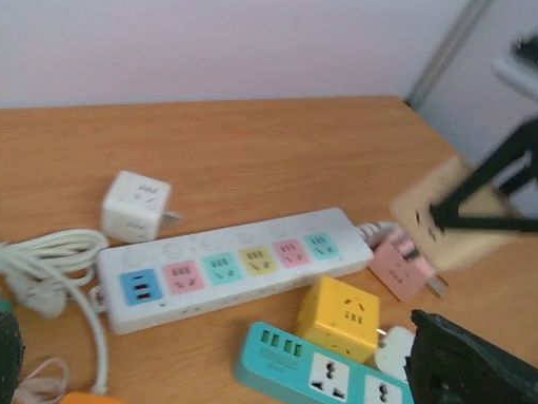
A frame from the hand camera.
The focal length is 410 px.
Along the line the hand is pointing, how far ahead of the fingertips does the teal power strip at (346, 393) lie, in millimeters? Roughly 170mm.
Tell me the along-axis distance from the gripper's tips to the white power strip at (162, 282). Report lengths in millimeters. About 240mm, forward only.
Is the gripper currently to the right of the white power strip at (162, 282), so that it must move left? yes
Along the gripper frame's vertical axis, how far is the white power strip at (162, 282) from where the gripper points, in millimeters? The up/down move of the end effector in its own frame that lines it up with the white power strip at (162, 282) is 176mm down.
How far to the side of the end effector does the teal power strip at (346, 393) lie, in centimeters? My estimate is 11.4cm to the right.
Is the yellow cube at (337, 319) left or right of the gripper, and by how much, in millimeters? 110mm to the right to line up with the yellow cube at (337, 319).
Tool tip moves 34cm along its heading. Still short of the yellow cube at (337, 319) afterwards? no
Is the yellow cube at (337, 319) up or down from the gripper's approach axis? For pointing at the yellow cube at (337, 319), the required vertical shift in the end effector's frame is down.
